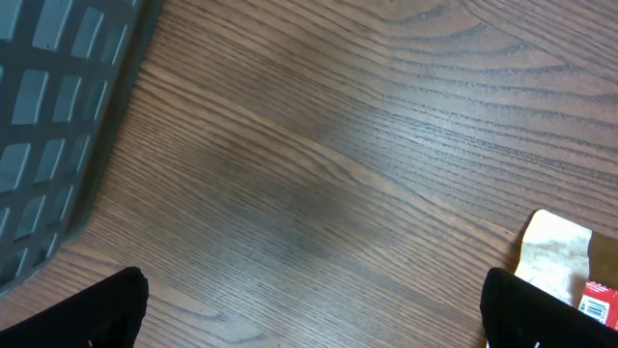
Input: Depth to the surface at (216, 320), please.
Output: 0.261 metres
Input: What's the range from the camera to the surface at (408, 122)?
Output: 0.226 metres
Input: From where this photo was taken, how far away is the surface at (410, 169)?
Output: 0.231 metres
